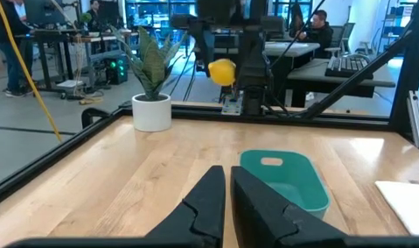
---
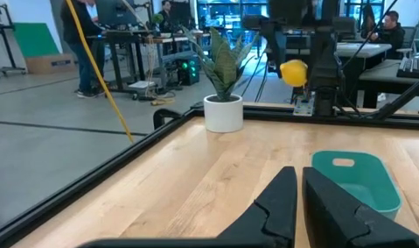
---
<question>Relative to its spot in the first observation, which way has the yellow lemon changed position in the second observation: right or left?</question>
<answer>right</answer>
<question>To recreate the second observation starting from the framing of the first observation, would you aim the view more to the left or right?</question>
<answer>left</answer>
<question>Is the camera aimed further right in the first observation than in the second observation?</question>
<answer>yes</answer>
